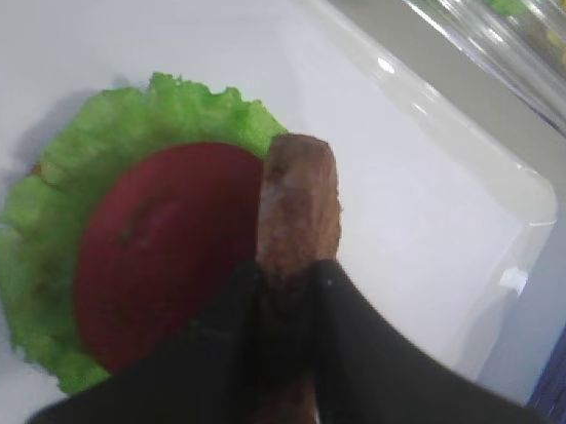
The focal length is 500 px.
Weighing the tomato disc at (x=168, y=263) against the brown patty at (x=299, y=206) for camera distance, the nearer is the brown patty.
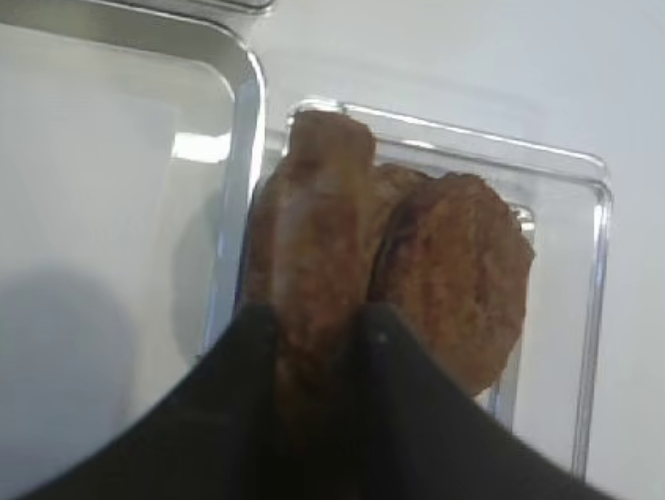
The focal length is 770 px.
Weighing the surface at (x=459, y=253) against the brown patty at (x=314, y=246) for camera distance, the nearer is the brown patty at (x=314, y=246).
